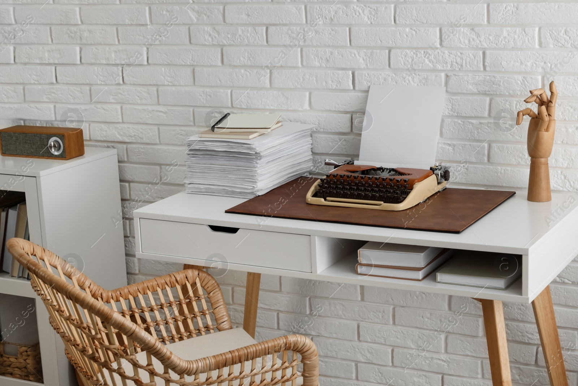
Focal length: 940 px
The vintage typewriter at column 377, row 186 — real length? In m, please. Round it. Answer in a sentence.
Measured along its longest side, the vintage typewriter at column 377, row 186 is about 0.3 meters.
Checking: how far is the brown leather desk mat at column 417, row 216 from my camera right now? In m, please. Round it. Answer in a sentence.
The brown leather desk mat at column 417, row 216 lies at roughly 2.0 meters from the camera.
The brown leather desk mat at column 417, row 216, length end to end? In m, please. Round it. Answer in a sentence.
The overall length of the brown leather desk mat at column 417, row 216 works out to 0.6 meters.
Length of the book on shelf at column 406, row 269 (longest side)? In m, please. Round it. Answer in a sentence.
The maximum extent of the book on shelf at column 406, row 269 is roughly 0.2 meters.
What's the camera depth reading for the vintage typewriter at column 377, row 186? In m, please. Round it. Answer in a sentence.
The range from the camera to the vintage typewriter at column 377, row 186 is 2.1 meters.
